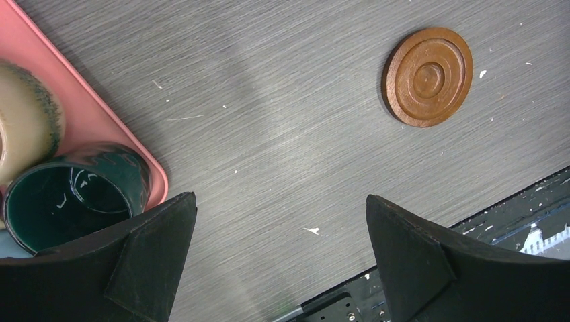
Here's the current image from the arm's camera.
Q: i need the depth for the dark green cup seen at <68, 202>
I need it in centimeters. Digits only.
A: 27.7
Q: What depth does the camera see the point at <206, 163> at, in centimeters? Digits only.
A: 31.9
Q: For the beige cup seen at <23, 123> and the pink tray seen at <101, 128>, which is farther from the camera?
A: pink tray
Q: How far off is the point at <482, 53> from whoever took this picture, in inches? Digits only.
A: 13.4
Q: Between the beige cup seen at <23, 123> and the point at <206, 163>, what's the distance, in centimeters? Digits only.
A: 15.4
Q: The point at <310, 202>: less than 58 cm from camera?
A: Yep
